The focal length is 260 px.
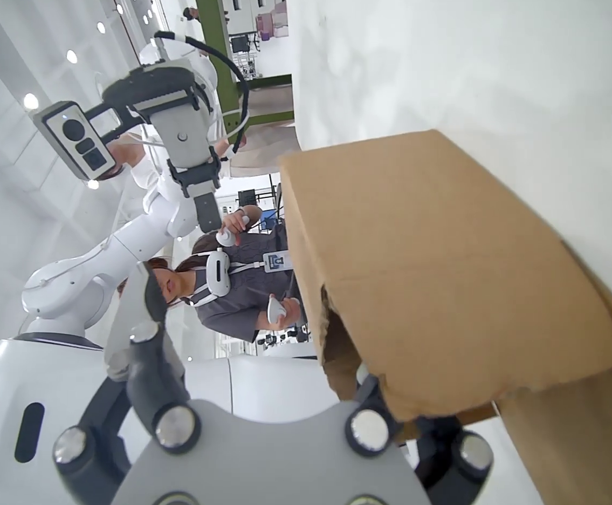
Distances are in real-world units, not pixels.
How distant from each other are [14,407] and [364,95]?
0.530 m

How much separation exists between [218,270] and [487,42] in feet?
2.863

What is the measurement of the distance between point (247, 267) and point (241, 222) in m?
0.175

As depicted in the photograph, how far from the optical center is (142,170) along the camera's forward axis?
1.032 meters

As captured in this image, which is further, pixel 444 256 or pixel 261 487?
pixel 444 256

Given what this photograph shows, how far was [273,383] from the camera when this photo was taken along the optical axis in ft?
1.316

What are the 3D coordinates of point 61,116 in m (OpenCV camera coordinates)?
(-0.200, -0.112, 0.181)

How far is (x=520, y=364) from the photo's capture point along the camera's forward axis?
2.46 inches

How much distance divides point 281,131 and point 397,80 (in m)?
1.008

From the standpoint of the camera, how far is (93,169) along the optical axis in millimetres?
216

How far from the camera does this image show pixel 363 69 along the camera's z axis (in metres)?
0.191

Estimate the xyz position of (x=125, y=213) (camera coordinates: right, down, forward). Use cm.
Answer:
(-399.9, -85.1, 525.9)

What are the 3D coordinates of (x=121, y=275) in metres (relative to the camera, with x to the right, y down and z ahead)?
(-0.372, 0.048, 0.475)

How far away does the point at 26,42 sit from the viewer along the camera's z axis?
312.4 centimetres

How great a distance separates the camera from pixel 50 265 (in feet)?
1.412

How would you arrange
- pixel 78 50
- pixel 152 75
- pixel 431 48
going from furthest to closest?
pixel 78 50, pixel 152 75, pixel 431 48

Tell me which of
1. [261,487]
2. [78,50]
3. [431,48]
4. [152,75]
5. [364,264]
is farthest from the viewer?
[78,50]

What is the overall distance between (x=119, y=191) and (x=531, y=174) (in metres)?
6.843

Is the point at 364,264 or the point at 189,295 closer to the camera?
the point at 364,264

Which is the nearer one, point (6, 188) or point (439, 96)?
point (439, 96)

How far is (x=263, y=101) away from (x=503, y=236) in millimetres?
909

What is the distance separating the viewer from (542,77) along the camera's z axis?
7.4 centimetres

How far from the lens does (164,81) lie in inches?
5.73
